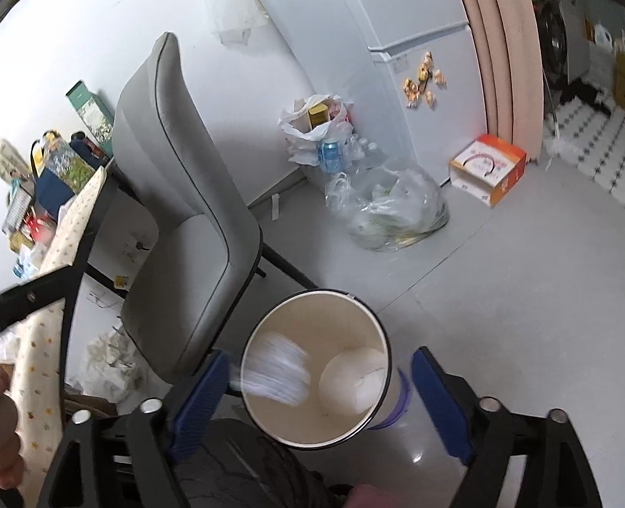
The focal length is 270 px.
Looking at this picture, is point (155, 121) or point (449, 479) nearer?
point (155, 121)

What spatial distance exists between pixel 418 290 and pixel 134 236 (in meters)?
1.243

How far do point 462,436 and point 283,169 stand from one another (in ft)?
4.243

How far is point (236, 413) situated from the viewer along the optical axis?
798mm

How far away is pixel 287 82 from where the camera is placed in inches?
39.03

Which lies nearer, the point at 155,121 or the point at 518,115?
the point at 155,121

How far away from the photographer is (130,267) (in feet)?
3.802

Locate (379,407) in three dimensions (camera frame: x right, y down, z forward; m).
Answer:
(0.080, 0.182, 0.280)

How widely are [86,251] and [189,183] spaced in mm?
292

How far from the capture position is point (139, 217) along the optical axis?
3.553 feet

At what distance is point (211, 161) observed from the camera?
1.451ft

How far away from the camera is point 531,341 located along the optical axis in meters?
0.529

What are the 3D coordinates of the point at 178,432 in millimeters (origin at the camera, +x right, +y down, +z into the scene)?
(-42, 53, 62)

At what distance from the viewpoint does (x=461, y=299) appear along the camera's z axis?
69.6cm

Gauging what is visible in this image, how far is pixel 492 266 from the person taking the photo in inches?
27.61

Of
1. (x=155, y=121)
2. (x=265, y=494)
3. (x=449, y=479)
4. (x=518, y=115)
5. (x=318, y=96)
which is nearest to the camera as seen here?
(x=265, y=494)

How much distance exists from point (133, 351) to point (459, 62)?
1946 millimetres

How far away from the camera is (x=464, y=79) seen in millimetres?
672

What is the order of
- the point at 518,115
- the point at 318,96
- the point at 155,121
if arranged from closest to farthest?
the point at 155,121
the point at 518,115
the point at 318,96

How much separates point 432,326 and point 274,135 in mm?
990

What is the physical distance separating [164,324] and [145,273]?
0.254m

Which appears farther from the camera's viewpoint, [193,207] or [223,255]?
[193,207]

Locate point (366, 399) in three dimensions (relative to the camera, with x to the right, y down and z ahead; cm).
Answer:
(10.9, 29.0, 48.2)
